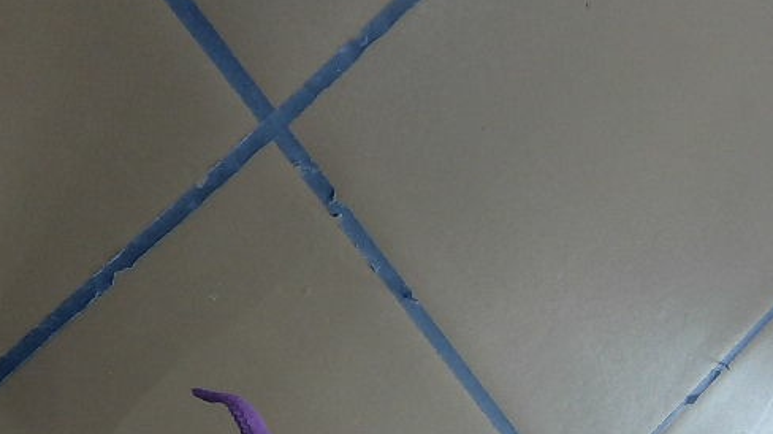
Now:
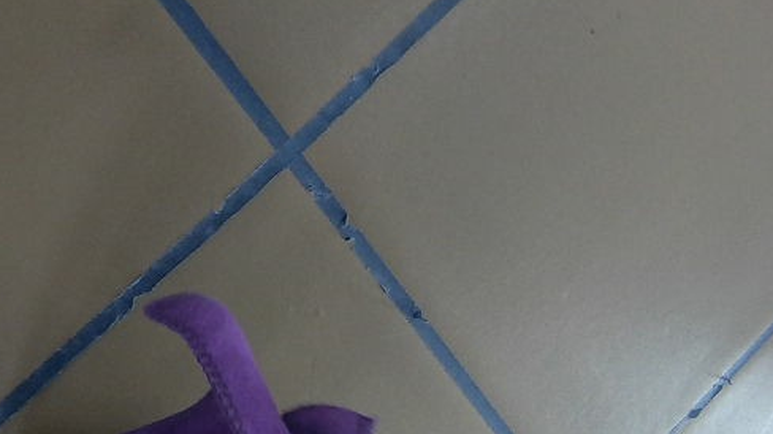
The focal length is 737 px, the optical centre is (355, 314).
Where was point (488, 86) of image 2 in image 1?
[480, 59]
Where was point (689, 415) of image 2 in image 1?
[687, 401]
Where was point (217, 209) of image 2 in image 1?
[200, 183]
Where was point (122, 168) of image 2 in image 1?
[101, 139]
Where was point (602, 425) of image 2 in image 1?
[598, 410]
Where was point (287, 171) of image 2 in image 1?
[272, 145]
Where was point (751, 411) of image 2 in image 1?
[749, 397]
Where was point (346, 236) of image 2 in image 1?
[333, 213]
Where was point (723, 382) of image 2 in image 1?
[720, 368]
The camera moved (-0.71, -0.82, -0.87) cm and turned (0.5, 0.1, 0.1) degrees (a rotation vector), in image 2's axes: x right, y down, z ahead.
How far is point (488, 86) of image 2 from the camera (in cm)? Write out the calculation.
Same point in image 1: (480, 59)
Lens distortion: small
Corrected for the turn = (480, 59) rotated by (-0.5, -0.1, -0.1) degrees = (478, 66)
Parallax in y = 66 − 86 = -20 px
Pixels from centre = 66 − 314 = -248 px
Depth = (focal length × move down − pixels from centre × move ahead) / parallax = (737 × (-0.82) − (-248) × (-0.87)) / (-20) = (-604.34 − 215.76) / (-20) = -820.1 / (-20) = 41.0 cm
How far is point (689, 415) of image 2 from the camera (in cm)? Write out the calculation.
Same point in image 1: (687, 401)
Lens distortion: small
Corrected for the turn = (687, 401) rotated by (-0.5, -0.1, -0.1) degrees = (686, 407)
Parallax in y = 407 − 415 = -8 px, too small to triangulate
Estimated depth ≈ 60.1 cm
